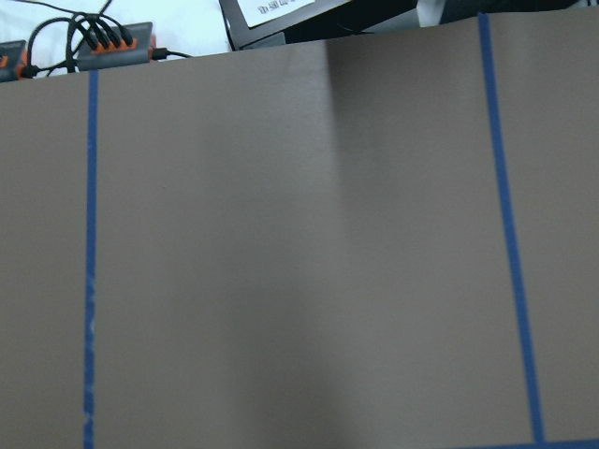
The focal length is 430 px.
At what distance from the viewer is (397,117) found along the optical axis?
42.2 cm

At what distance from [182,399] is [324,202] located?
0.226 meters

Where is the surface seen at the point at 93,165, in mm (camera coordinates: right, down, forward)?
(-212, -59, 442)

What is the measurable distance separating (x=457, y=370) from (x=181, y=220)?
0.957 ft

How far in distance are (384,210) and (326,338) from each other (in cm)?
13.0

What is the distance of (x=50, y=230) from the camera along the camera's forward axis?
43.6cm

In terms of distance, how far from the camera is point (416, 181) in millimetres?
411

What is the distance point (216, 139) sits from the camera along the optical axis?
0.435 meters

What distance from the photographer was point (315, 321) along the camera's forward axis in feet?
1.309

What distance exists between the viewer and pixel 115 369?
408 mm

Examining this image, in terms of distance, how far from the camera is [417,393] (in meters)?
0.382

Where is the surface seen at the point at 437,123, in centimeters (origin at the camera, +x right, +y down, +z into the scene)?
(13.2, -9.6, 41.7)

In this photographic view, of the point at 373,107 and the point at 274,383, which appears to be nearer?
the point at 274,383

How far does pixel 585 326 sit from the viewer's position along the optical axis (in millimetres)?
378

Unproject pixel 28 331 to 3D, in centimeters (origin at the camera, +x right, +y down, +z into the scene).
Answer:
(-26.6, 10.6, 42.2)

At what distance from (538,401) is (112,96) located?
50.0 cm

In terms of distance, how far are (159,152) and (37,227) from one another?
14.5cm

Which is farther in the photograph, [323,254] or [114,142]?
[114,142]

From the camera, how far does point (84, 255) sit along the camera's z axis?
42.8 cm

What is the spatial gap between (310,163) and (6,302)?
13.06 inches
